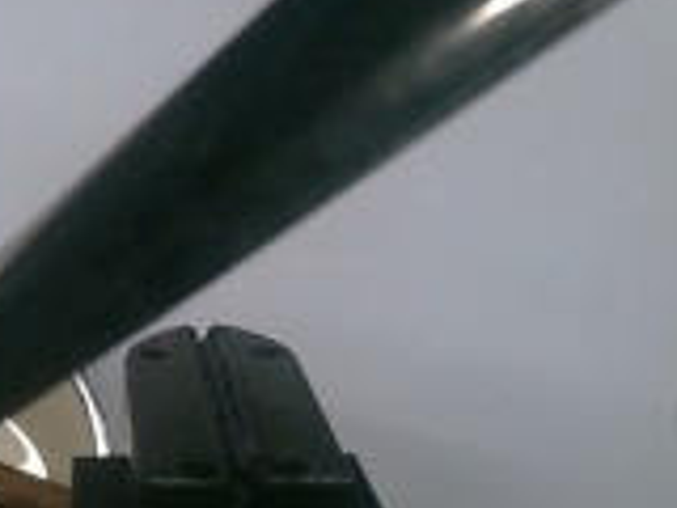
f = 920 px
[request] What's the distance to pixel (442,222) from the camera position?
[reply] 0.175 metres.
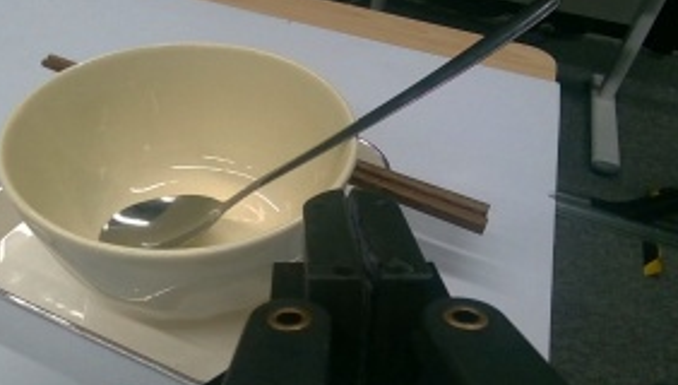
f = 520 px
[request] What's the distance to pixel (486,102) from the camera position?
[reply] 0.344 metres.
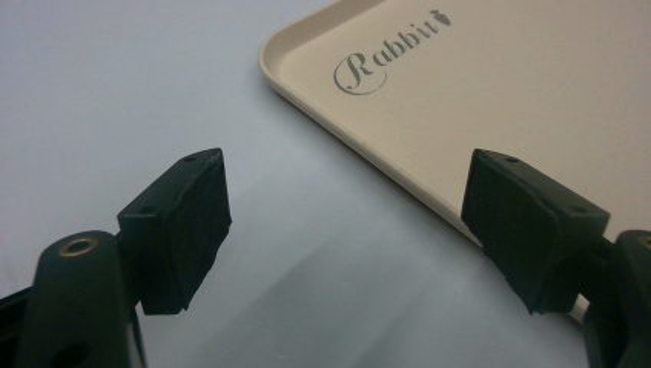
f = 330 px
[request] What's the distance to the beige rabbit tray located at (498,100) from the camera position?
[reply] 0.171 metres.
